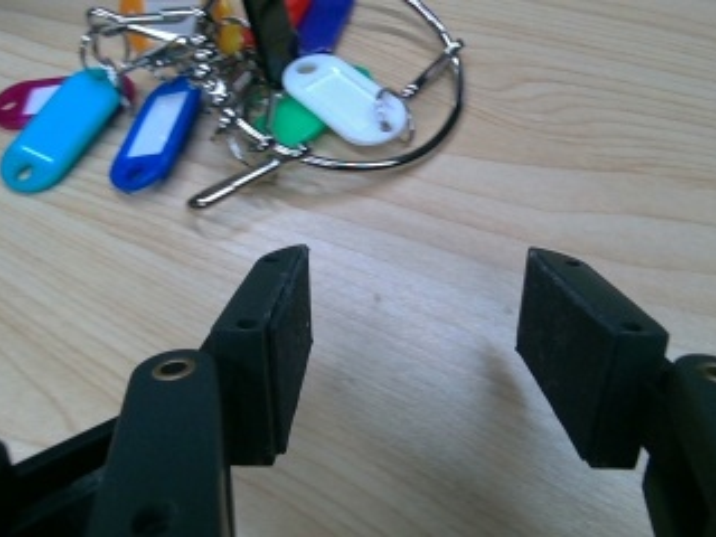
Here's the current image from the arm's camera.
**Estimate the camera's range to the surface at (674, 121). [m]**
Roughly 0.152 m.

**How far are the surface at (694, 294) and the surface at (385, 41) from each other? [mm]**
Roughly 131 mm.

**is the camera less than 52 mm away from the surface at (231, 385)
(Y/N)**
N.

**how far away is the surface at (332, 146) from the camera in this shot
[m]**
Roughly 0.153 m.

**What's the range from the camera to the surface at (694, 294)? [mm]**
Roughly 123 mm.

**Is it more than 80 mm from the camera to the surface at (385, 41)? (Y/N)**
Y.

